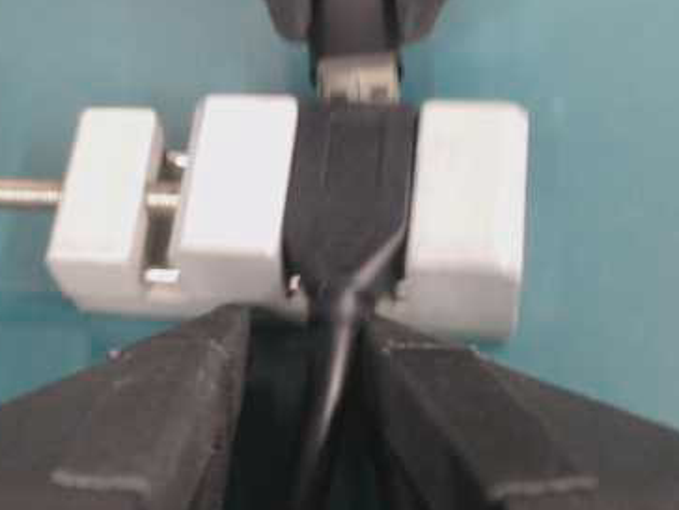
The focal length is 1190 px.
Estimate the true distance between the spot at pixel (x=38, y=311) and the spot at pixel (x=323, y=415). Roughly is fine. Approximately 2 inches
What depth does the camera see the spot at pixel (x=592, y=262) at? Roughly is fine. Approximately 7 inches
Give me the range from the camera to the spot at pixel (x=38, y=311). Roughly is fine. Approximately 7 inches
